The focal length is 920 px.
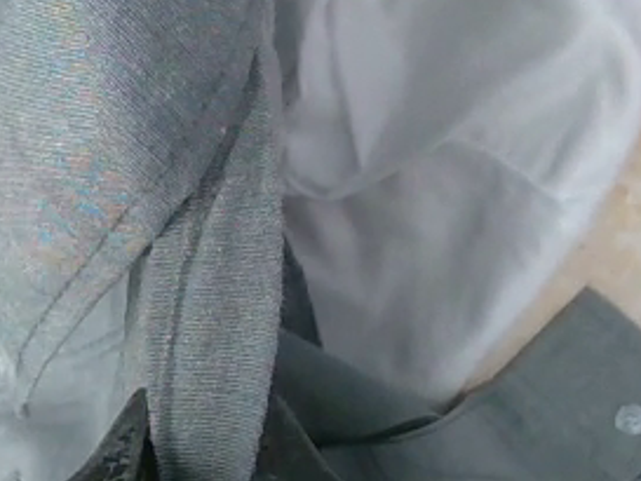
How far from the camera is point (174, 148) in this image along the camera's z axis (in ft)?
0.375

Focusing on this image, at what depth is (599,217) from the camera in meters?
0.383

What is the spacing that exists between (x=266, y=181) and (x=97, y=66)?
0.025m

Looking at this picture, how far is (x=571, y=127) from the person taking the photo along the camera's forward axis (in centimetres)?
35.6

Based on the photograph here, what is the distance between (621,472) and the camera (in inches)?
14.36

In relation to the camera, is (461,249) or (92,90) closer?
(92,90)

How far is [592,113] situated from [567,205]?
3.6 centimetres

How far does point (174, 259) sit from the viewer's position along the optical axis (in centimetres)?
11.3

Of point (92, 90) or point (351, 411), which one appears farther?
point (351, 411)

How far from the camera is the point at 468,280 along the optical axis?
378mm

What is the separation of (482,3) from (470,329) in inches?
5.02

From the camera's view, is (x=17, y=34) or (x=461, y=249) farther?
(x=461, y=249)

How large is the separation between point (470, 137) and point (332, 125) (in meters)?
0.056

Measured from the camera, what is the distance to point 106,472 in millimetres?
100

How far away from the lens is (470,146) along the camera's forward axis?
1.220ft

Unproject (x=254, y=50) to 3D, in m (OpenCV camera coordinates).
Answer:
(-0.009, -0.025, 0.122)

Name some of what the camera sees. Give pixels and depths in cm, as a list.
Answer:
- grey shirt (123, 102): 11.2 cm

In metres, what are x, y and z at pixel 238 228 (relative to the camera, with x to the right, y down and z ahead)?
(-0.010, -0.001, 0.113)
